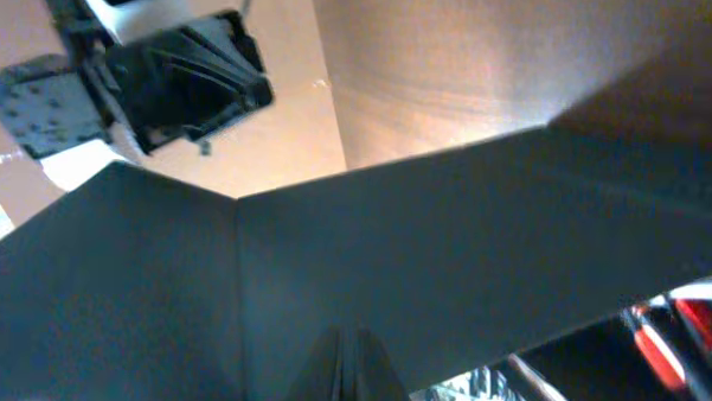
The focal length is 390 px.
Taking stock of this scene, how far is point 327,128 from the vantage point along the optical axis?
0.961 m

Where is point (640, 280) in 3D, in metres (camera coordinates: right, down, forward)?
(0.103, 0.029, 0.140)

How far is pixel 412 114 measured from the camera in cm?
56.3

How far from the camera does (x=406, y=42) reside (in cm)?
51.7

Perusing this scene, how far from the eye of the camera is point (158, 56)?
0.685 ft

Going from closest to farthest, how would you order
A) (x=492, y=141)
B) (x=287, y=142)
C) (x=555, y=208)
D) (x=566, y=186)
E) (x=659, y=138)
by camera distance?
(x=555, y=208) → (x=566, y=186) → (x=659, y=138) → (x=492, y=141) → (x=287, y=142)

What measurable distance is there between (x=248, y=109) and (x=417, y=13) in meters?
0.348

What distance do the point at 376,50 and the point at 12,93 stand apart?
0.477 meters

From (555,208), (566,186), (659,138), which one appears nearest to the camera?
(555,208)

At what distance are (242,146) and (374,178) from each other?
2.362 feet

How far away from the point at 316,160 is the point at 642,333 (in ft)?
2.599

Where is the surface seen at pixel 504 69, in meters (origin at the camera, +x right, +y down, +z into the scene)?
(0.137, -0.121, 0.358)

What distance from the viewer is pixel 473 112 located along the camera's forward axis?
0.423 m

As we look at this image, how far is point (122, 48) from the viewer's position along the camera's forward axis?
0.678 feet

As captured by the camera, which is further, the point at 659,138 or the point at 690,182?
the point at 659,138

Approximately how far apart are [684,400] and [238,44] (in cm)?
38.8

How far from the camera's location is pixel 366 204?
0.222 metres

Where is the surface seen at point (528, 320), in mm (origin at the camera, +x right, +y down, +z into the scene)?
(56, 39, 124)

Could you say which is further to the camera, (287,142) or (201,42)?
(287,142)

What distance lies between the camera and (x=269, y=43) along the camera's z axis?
854mm

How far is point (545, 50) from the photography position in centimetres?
30.7

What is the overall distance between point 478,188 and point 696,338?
6.76 inches

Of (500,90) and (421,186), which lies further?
(500,90)
